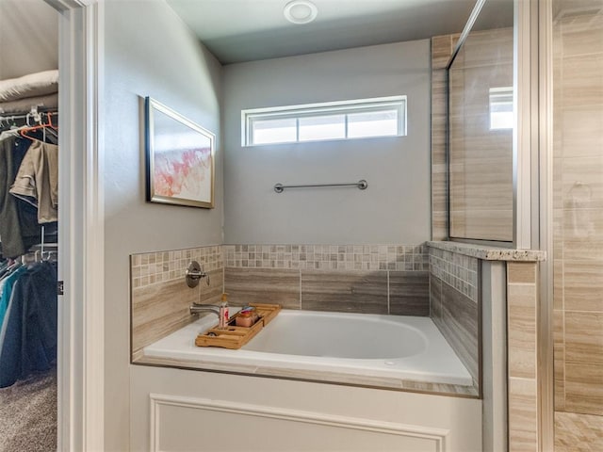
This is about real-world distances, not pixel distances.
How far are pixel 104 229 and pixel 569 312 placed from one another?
6.78 ft

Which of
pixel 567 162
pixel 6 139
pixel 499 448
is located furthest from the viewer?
pixel 6 139

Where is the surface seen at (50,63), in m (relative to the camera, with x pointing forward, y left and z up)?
(1.57, 1.38, 0.90)

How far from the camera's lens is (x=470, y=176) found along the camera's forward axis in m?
1.60

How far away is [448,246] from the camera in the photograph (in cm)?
145

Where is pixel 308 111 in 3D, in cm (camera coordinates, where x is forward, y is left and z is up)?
(215, -5, 87)

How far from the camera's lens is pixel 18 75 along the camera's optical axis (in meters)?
1.63

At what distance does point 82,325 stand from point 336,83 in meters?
2.03

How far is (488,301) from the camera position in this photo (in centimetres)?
100

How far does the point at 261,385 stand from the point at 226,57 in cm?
219

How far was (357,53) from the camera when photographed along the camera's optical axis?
2.02m

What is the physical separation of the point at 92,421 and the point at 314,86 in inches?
88.1

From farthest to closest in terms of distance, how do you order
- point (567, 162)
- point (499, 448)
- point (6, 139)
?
point (6, 139), point (567, 162), point (499, 448)

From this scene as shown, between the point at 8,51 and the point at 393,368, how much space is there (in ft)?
8.38

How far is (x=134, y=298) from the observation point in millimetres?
1320

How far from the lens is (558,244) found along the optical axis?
1.15 metres

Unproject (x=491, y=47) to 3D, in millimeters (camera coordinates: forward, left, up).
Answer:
(1369, -916, 861)

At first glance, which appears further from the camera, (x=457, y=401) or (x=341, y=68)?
(x=341, y=68)

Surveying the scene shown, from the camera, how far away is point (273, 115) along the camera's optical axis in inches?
86.9

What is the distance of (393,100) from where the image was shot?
6.57ft

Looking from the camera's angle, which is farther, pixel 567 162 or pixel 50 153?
pixel 50 153

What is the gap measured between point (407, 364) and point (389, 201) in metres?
1.09

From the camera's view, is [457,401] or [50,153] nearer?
[457,401]
